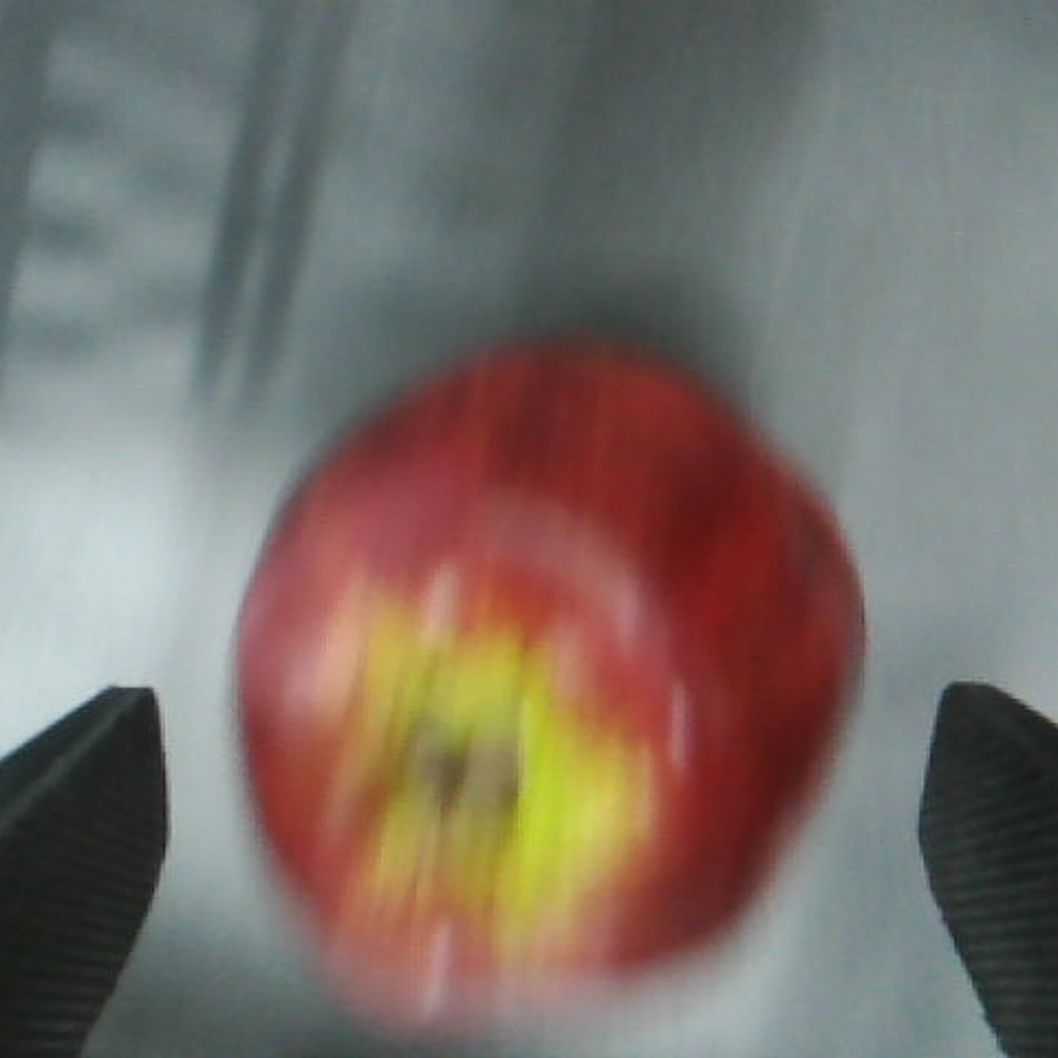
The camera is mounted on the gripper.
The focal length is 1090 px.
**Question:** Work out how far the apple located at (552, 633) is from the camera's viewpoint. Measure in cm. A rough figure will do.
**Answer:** 12

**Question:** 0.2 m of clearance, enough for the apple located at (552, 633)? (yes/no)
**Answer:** Yes

